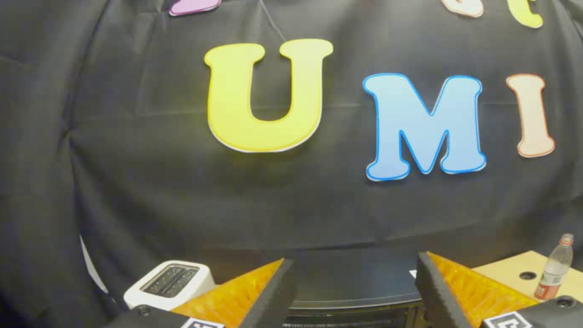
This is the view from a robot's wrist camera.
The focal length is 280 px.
<question>Quick one: depth of the electric oven at x=348, y=325? Answer in meters. A rough figure will do. Digits only.</question>
<answer>0.46</answer>
<question>Under 1.4 metres from the camera, the spot at x=203, y=101? Answer yes or no.</question>
<answer>yes</answer>
<question>What distance is the spot at x=426, y=198 from the camera at? Answer in meters. A rough figure will do. Digits only.</question>
<answer>0.63</answer>
<question>Does the gap between the lens and the spot at x=179, y=164 exceed 0.5 metres? Answer yes or no.</question>
<answer>yes</answer>
<question>The spot at x=363, y=146: more than 1 metre from the lens or not? Answer yes or no.</question>
<answer>no</answer>
<question>Please report the distance between the lens and the spot at x=293, y=172. Answer in meters. A rough figure will do. Digits only.</question>
<answer>0.66</answer>
<question>How far is the spot at x=426, y=198 to the electric oven at x=348, y=325? Answer in meters. A rough figure will do. Digits only.</question>
<answer>0.41</answer>
